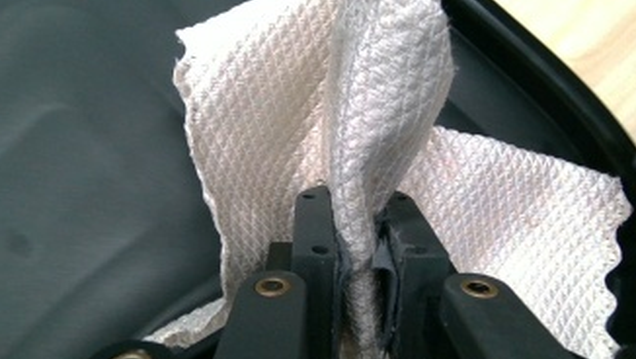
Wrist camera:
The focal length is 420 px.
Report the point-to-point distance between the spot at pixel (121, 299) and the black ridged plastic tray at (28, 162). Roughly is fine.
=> 8 cm.
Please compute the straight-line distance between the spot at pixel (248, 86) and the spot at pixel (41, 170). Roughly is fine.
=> 16 cm.
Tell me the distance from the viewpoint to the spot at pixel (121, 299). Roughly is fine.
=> 20 cm.
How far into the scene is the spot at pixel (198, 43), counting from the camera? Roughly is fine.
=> 10 cm.
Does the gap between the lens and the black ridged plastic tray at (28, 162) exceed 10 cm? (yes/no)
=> Yes.
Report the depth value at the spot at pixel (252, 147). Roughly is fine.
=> 12 cm.
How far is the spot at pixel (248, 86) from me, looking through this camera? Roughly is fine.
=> 11 cm.
